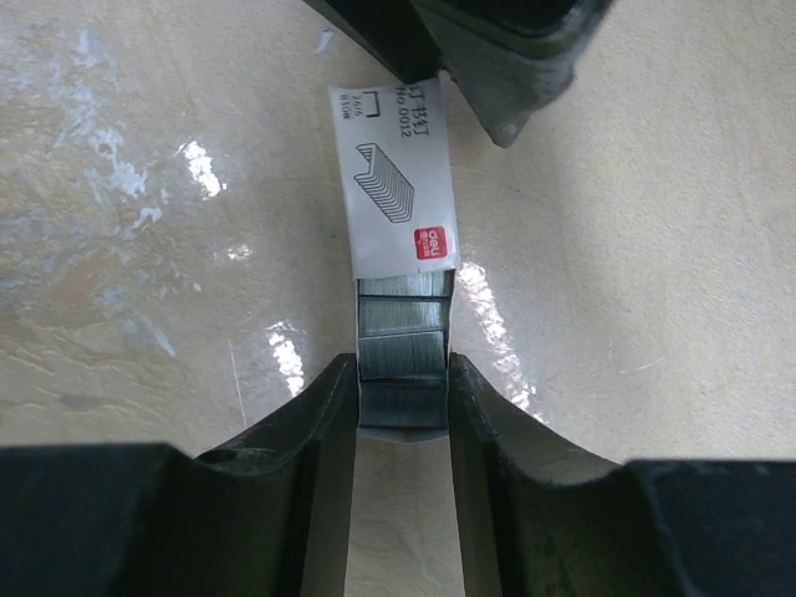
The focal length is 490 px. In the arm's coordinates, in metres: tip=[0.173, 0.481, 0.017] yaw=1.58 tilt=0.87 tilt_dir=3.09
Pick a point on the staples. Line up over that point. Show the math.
Staples: at (401, 328)
Spot straight below the gripper: (403, 364)
Offset right in the image ≈ -0.002 m
Offset up in the image ≈ 0.011 m
Image right, in the arm's axes = (cos(yaw), sin(yaw)) = (cos(1.58), sin(1.58)) = (-0.009, 1.000)
Image up, in the arm's axes = (-sin(yaw), cos(yaw)) = (-1.000, -0.009)
Move = offset right × image right + offset up × image up = -0.002 × (-0.009, 1.000) + 0.011 × (-1.000, -0.009) = (-0.011, -0.002) m
New position = tip + move = (0.173, 0.481) + (-0.011, -0.002) = (0.162, 0.479) m
Length of the move = √((-0.011)² + (-0.002)²) = 0.011 m
Lined up to begin with (within 0.02 m)? 0.011 < 0.02, so yes
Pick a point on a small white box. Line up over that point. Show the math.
Small white box: at (396, 174)
Spot straight below the gripper: (403, 364)
Offset right in the image ≈ -0.004 m
Offset up in the image ≈ 0.053 m
Image right, in the arm's axes = (cos(yaw), sin(yaw)) = (cos(1.58), sin(1.58)) = (-0.009, 1.000)
Image up, in the arm's axes = (-sin(yaw), cos(yaw)) = (-1.000, -0.009)
Move = offset right × image right + offset up × image up = -0.004 × (-0.009, 1.000) + 0.053 × (-1.000, -0.009) = (-0.053, -0.004) m
New position = tip + move = (0.173, 0.481) + (-0.053, -0.004) = (0.120, 0.477) m
Length of the move = √((-0.053)² + (-0.004)²) = 0.053 m
Lined up to begin with (within 0.02 m)? 0.053 ≥ 0.02, so no
